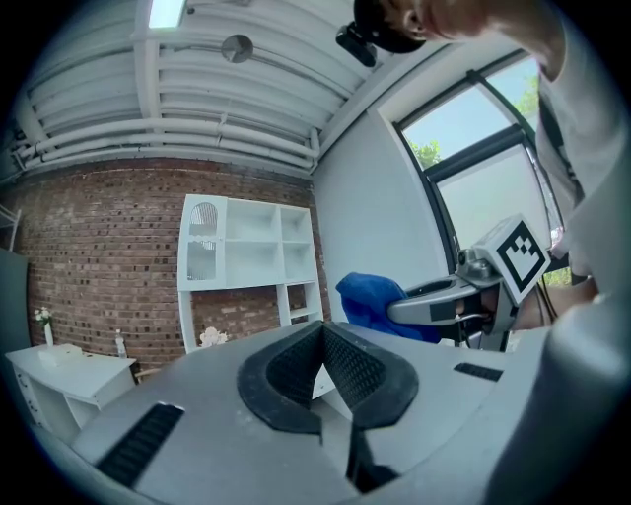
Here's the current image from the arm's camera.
Q: What's nearer the camera in this picture, the point at (372, 140) or the point at (219, 213)?
A: point at (219, 213)
Q: The point at (218, 308) — depth, in cm? Roughly is fine. Just the number.
A: 101
Q: In this picture, how far from the camera is the point at (247, 161), in cm? Roughly is fine. Just the number.
A: 136
Q: Tell me how far it is between the point at (325, 180) and the point at (247, 161). Report lengths in cm. Roughly is fine. Just the number.
A: 90
Q: which one is more distant the point at (253, 324) or the point at (384, 286)
A: point at (253, 324)
Q: distance the point at (253, 324) and the point at (384, 286)
Report lengths in cm. Roughly is fine. Just the number.
A: 130
Q: How far is the point at (372, 140) to the point at (218, 308), in cm? Roughly is fine. Just the number.
A: 196
